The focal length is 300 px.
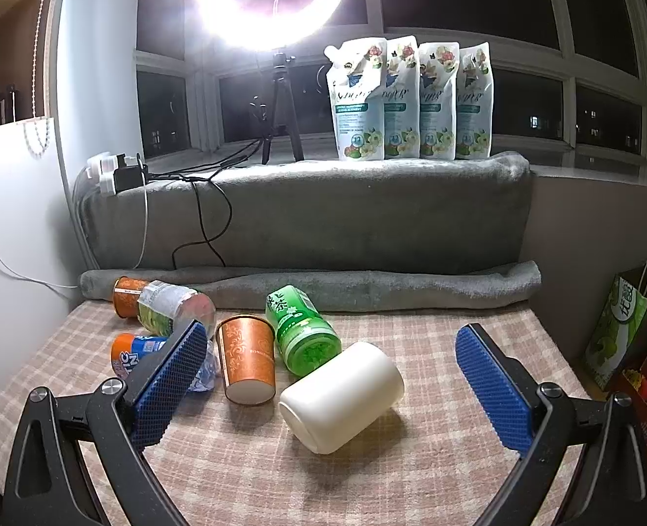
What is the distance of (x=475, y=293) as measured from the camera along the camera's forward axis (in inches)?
14.91

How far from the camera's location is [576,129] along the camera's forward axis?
0.877m

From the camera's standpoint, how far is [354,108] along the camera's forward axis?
0.456m

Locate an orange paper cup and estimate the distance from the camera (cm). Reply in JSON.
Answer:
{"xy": [249, 360], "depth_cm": 28.4}

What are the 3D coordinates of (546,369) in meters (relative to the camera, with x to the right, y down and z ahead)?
(0.259, 0.131, 0.268)

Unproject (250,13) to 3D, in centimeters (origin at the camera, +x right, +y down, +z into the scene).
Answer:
(-13.0, -42.7, 37.9)

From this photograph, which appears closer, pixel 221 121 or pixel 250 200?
pixel 250 200

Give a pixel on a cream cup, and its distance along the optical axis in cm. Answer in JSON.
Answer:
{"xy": [342, 397], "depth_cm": 22.7}

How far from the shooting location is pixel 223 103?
1082mm

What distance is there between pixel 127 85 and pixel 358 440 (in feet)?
3.042

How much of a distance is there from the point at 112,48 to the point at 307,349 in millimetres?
849

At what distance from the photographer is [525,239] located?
0.402m

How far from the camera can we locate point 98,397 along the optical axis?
0.200 ft

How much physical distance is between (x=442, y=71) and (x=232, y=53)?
2.970ft

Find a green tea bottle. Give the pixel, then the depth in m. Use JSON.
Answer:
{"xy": [303, 330], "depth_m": 0.309}

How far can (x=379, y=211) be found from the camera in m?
0.411

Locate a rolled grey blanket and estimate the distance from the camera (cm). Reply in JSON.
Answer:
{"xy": [327, 286], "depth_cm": 42.7}

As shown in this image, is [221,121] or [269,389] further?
[221,121]

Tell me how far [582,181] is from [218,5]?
69.5cm

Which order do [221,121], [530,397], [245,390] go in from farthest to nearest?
[221,121] > [245,390] > [530,397]

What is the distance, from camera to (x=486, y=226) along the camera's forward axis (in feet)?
1.318
